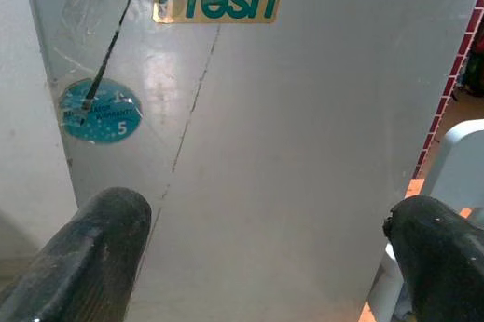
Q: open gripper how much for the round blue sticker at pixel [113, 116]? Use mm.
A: 72 mm
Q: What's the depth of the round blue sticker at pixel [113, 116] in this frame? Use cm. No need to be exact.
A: 36 cm
